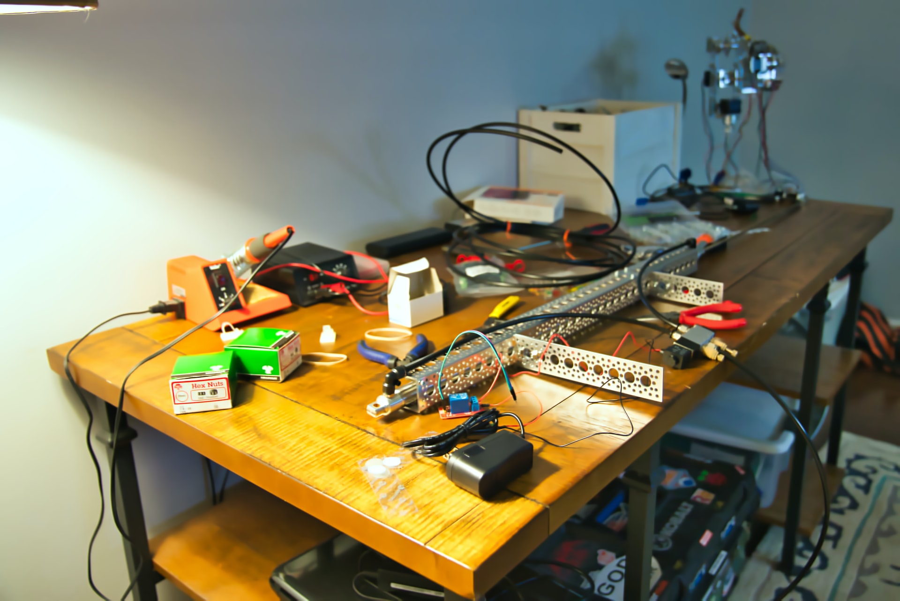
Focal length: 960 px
1. With the gripper opened to 0.6 m, will the black cable bundle near (487, 224) fit between the fingers? Reply YES or NO.
YES
2. How long is the orange soldering station near (225, 282) in reality?
0.19 m
3. The white cardboard box near (603, 145) length?
0.34 m
